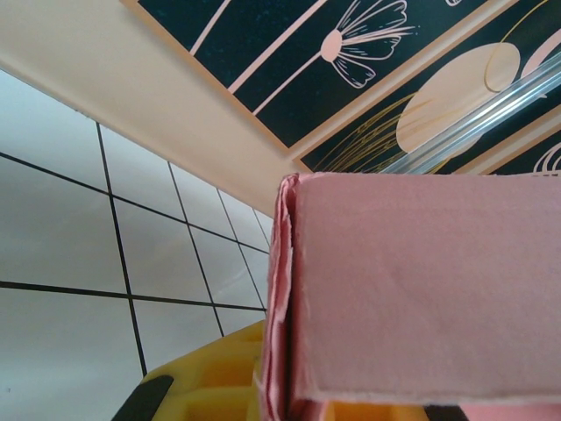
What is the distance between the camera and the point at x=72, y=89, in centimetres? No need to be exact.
34 cm.

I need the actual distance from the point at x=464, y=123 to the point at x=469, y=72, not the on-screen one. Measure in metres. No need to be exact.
0.14 m.

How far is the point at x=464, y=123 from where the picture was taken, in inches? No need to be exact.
28 in.

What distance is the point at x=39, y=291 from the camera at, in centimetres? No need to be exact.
20 cm.

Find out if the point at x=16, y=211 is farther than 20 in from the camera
Nope.

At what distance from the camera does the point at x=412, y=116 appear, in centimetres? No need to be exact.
63 cm.

